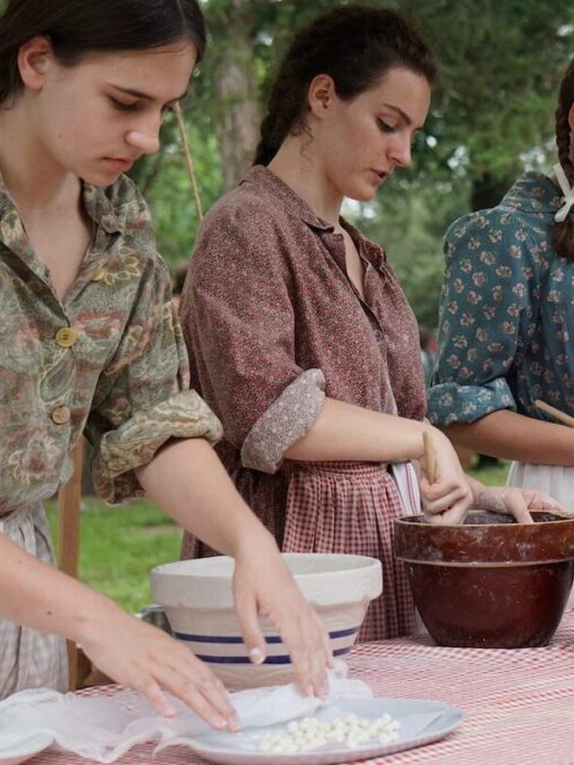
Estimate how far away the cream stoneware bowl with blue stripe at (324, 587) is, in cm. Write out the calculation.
Endpoints: (152, 601), (381, 592)
True size ≈ 26.0 cm
Apparent size = √((381 − 152)² + (601 − 592)²) = 229 px
Focal length ≈ 1450 px
Depth = focal length × true size / apparent size = 1450 × 26.0 / 229 = 164.6 cm
